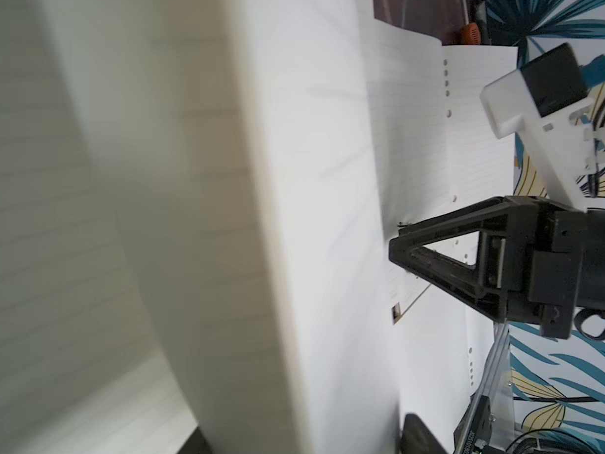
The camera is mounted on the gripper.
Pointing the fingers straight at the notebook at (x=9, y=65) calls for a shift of 0.081 m to the left and 0.087 m up.
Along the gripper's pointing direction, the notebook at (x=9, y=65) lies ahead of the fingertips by 0.038 m.
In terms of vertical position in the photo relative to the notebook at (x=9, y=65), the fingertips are further down.
